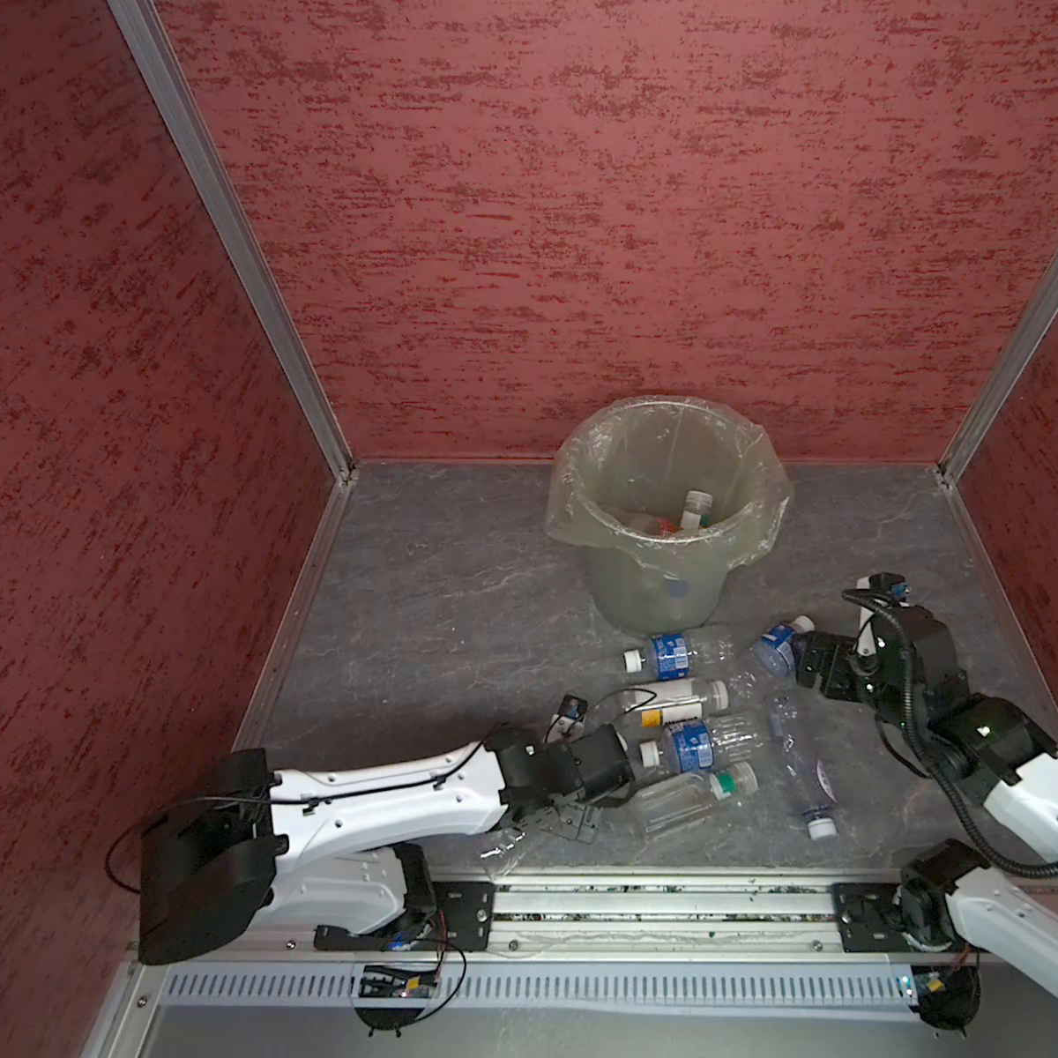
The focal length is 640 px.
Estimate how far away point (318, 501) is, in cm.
121.9
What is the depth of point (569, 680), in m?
0.964
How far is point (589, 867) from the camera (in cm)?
80.0
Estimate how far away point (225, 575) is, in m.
0.922
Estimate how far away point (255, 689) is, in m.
1.001
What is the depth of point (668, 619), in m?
0.963
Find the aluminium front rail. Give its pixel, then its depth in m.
(539, 914), 0.777 m
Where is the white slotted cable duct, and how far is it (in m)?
(532, 984), 0.725 m
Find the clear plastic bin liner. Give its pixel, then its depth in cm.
(676, 488), 101.0 cm
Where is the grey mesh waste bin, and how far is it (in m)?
(664, 498), 1.021 m
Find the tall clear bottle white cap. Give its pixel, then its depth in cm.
(809, 758), 88.5 cm
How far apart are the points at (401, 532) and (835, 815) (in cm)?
82.4
